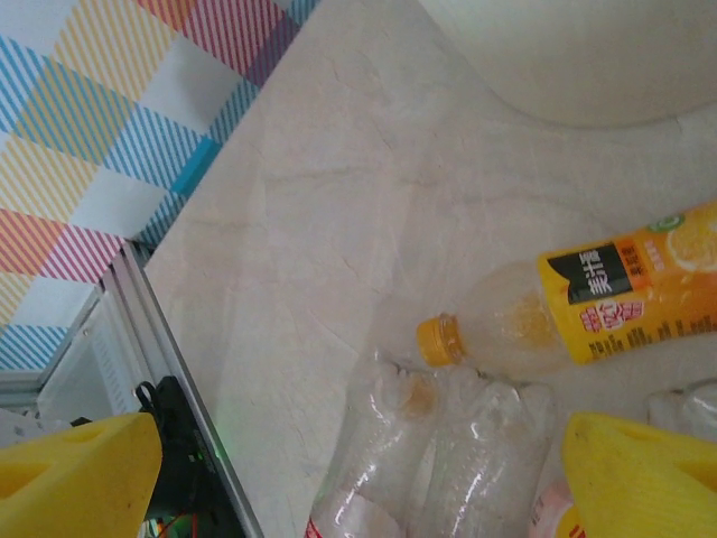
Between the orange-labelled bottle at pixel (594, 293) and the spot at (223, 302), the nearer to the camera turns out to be the orange-labelled bottle at pixel (594, 293).
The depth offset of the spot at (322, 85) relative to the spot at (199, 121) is -11.0 cm.
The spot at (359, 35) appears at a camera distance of 40.6 cm.
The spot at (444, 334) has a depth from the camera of 26.2 cm.
